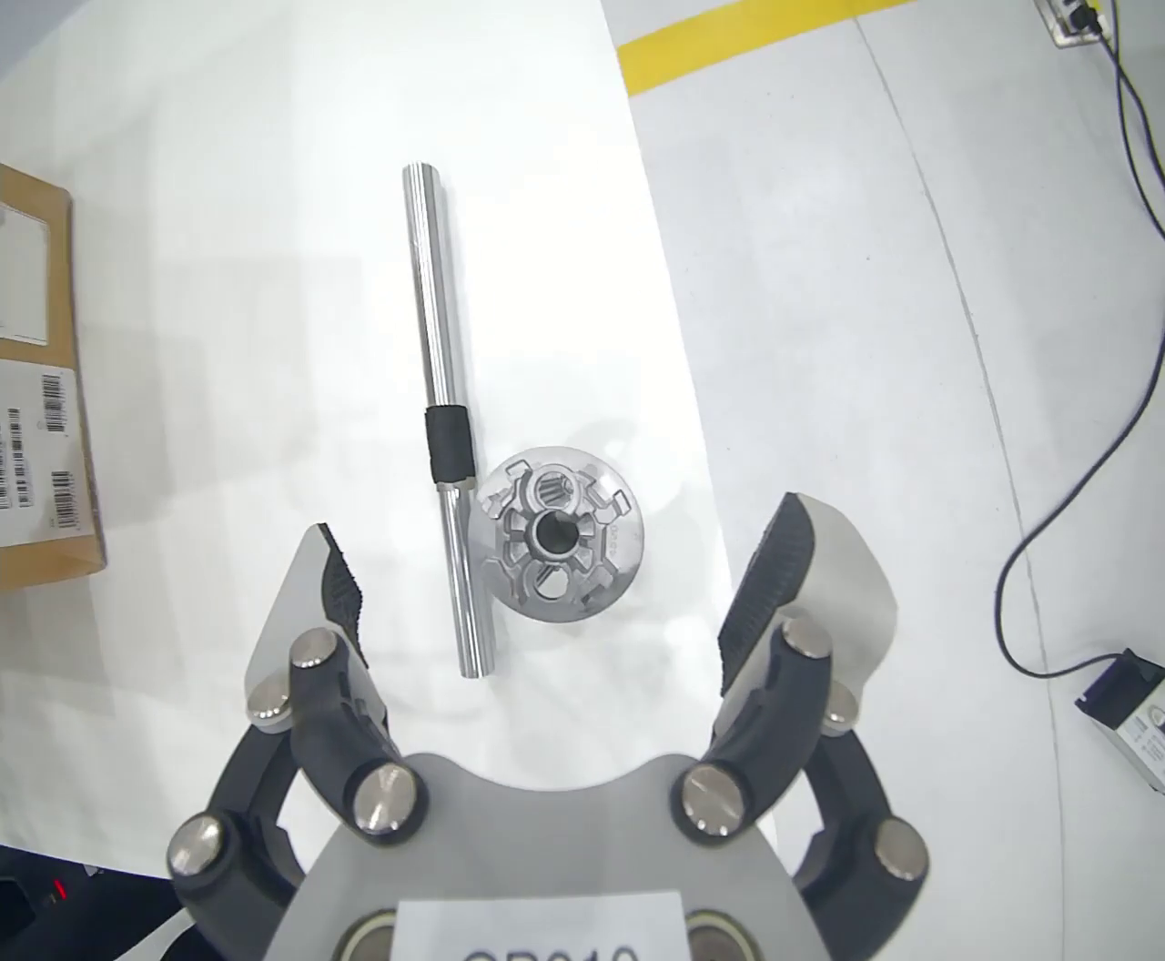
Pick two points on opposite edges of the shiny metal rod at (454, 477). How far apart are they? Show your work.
Actual size ≈ 23.2 cm
Endpoints: (415, 163), (479, 676)
Apparent size = √((479 − 415)² + (676 − 163)²) = 517 px
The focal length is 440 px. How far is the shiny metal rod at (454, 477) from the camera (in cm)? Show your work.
Depth = focal length × actual size / apparent size = 440 × 23.2 / 517 = 19.7 cm
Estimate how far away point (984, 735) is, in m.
0.659
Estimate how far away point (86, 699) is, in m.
0.268
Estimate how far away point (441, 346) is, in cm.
19.7
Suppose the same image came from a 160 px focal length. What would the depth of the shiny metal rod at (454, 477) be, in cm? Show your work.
Depth = focal length × actual size / apparent size = 160 × 23.2 / 517 = 7.2 cm
